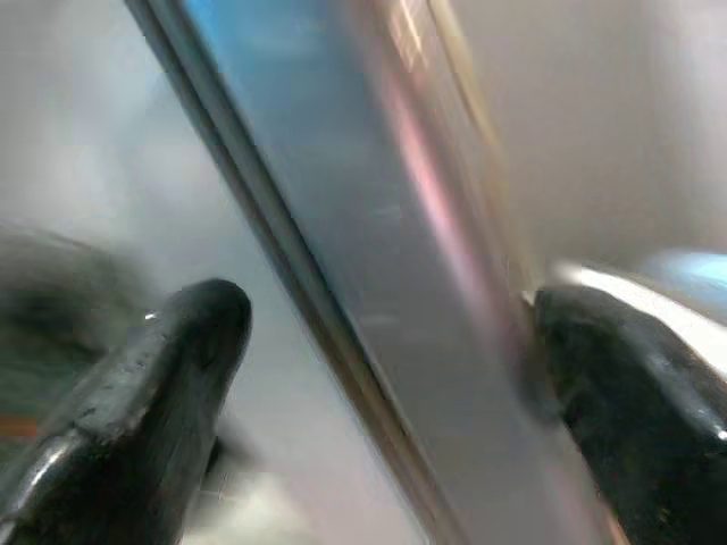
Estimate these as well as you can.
Of the surface at [299, 282] and the surface at [228, 359], the more distant from the viewpoint is the surface at [299, 282].
Of the surface at [357, 105] and the surface at [712, 426], the more distant from the viewpoint is the surface at [357, 105].
Of the surface at [493, 357] and the surface at [717, 445], the more distant from the viewpoint is the surface at [493, 357].
Seen from the camera, the surface at [411, 239] lies at a depth of 92 millimeters.
distance from the surface at [717, 445] to the surface at [299, 282] is roughly 81 millimeters
The actual distance between the surface at [357, 105] and the surface at [228, 359] is close to 53 millimeters.
